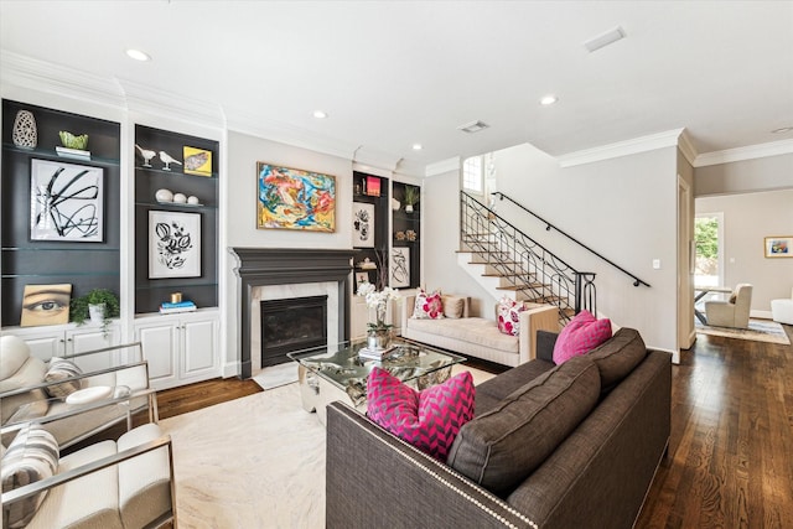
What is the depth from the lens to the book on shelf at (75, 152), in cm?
301.8
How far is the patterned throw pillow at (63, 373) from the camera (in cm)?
227.9
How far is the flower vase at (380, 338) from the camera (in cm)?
311.7
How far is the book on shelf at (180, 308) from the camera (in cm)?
351.3
